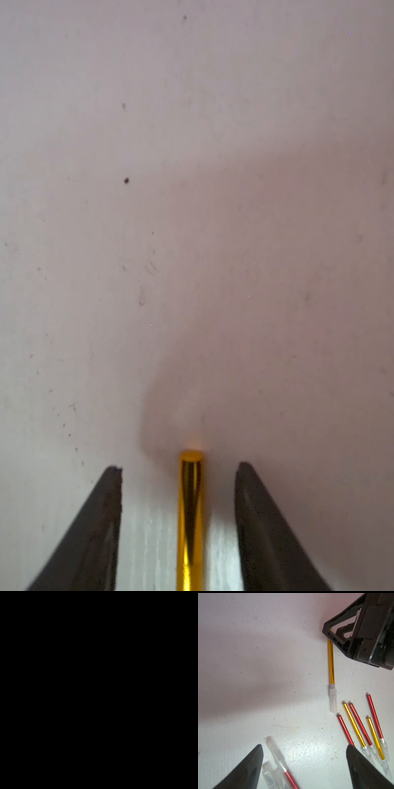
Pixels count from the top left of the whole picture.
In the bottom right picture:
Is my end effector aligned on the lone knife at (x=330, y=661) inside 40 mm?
Nope.
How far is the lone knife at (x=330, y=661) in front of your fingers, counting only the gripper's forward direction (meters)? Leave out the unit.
0.141
